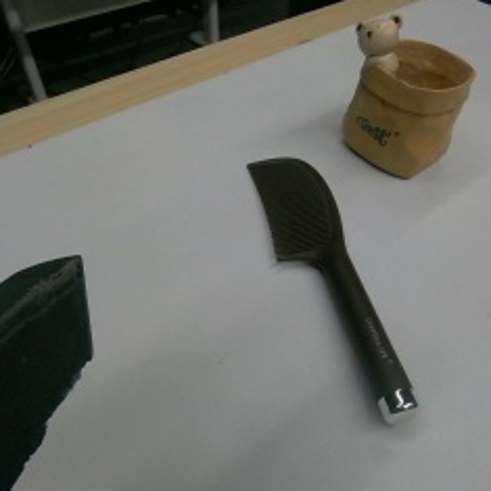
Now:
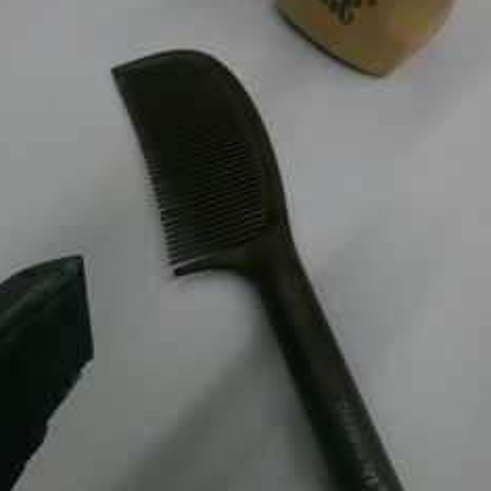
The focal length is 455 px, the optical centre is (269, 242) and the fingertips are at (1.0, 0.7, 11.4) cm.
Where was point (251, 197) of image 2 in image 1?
[322, 225]
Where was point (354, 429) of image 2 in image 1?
[375, 331]
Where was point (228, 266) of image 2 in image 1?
[307, 259]
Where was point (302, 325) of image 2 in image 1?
[349, 285]
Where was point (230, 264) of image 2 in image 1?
[308, 258]
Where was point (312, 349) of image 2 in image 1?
[354, 297]
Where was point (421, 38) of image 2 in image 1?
[429, 157]
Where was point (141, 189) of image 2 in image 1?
[260, 222]
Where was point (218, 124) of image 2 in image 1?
[304, 190]
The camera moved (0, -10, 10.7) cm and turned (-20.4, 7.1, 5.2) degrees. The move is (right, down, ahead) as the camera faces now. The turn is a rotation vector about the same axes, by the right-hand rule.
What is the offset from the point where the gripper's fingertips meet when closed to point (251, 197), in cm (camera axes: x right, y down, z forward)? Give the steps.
Match in image 1: (322, 225)
Lens distortion: small
Without the rotation = (322, 225) rotated by (20.4, -7.1, -5.2) degrees = (257, 51)
Parallax in y = 51 − 197 = -146 px
Pixels from centre = 51 − 242 = -191 px
Depth = (focal length × move down − pixels from centre × move ahead) ÷ parallax = (455 × (-10) − (-191) × 10.7) ÷ (-146) = (-4550 − (-2043.7)) ÷ (-146) = -2506.3 ÷ (-146) = 17.2 cm
Right of the camera = (x − centre x) × depth ÷ focal length = (251 − 269) × 17.2 ÷ 455 = -0.7 cm
Down from the camera = (y − centre y) × depth ÷ focal length = (197 − 242) × 17.2 ÷ 455 = -1.7 cm
From the fingertips = (right, down, depth) − fingertips = (-0.7, -1.7, 17.2) − (1.0, 0.7, 11.4) = (-1.7, -2.4, 5.8) cm
Between the fingers? no
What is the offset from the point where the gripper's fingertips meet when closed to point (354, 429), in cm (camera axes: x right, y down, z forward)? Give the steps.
Match in image 1: (375, 331)
Lens distortion: small
Without the rotation = (375, 331) rotated by (20.4, -7.1, -5.2) degrees = (316, 160)
Parallax in y = 160 − 429 = -269 px
Pixels from centre = 160 − 242 = -82 px
Depth = (focal length × move down − pixels from centre × move ahead) ÷ parallax = (455 × (-10) − (-82) × 10.7) ÷ (-269) = (-4550 − (-877.4)) ÷ (-269) = -3672.6 ÷ (-269) = 13.7 cm
Right of the camera = (x − centre x) × depth ÷ focal length = (354 − 269) × 13.7 ÷ 455 = 2.6 cm
Down from the camera = (y − centre y) × depth ÷ focal length = (429 − 242) × 13.7 ÷ 455 = 5.6 cm
From the fingertips = (right, down, depth) − fingertips = (2.6, 5.6, 13.7) − (1.0, 0.7, 11.4) = (1.6, 4.9, 2.3) cm
Between the fingers? no
